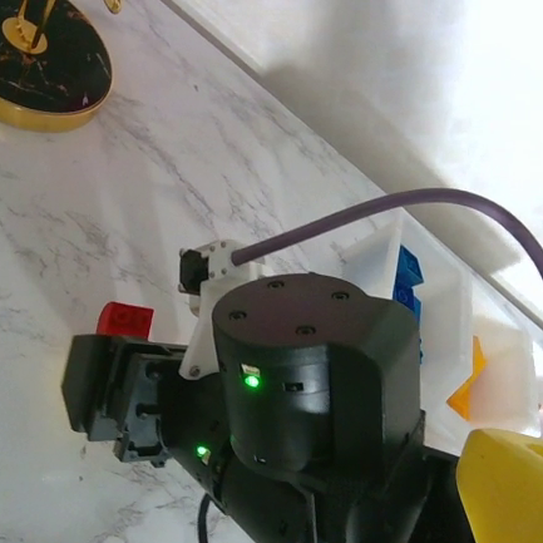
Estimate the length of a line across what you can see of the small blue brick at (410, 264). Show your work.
True size ≈ 3.8 cm
Edges: (410, 252), (410, 286)
Size in pixels = 286 - 252 = 34 px
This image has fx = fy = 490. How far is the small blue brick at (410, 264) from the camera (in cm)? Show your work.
Depth = focal length * true size / size in pixels = 490 * 3.8 / 34 = 54.8 cm
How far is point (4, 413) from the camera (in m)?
0.297
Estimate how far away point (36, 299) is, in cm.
33.7
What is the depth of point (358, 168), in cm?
67.1
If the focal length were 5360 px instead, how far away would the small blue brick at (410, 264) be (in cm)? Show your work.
Depth = focal length * true size / size in pixels = 5360 * 3.8 / 34 = 599.1 cm
